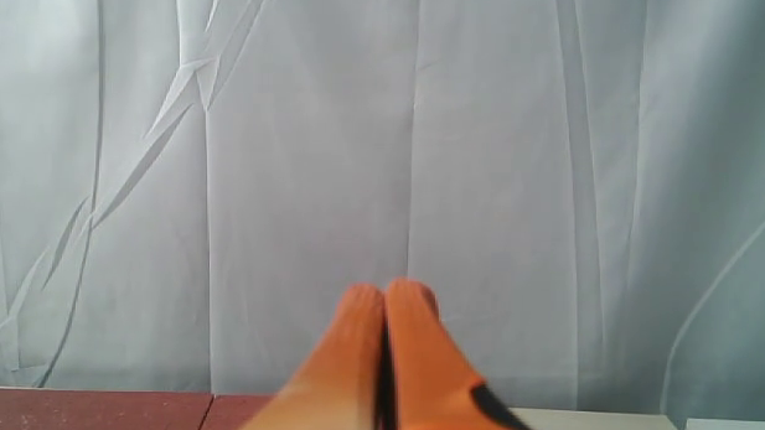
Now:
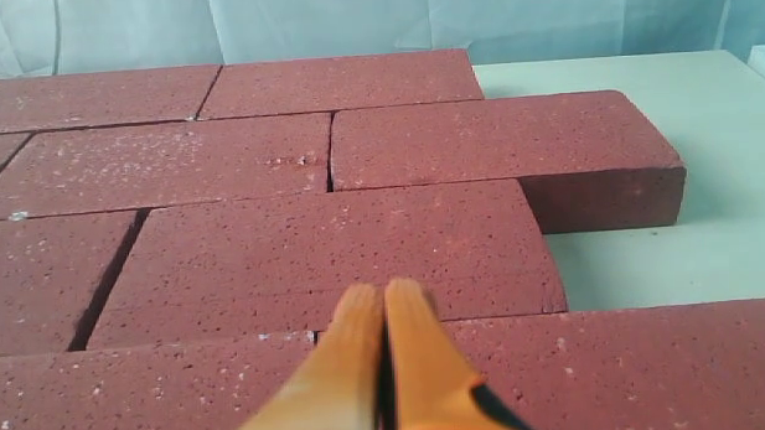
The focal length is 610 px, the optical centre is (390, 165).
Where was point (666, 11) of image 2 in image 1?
[614, 372]
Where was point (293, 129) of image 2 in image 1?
out of view
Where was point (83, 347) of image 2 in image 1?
out of view
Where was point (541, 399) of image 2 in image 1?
out of view
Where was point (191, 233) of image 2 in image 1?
out of view
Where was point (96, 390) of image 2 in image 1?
out of view
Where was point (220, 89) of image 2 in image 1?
[210, 429]
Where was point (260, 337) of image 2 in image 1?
out of view
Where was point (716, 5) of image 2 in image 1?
[657, 372]
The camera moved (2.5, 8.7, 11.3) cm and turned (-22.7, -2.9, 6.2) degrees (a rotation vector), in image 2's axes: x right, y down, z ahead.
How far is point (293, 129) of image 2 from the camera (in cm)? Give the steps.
In image 1: out of view, so can't triangulate
Depth by eye ≈ 47.2 cm
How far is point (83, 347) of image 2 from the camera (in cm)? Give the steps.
In image 1: out of view, so can't triangulate
Depth by eye ≈ 29.8 cm
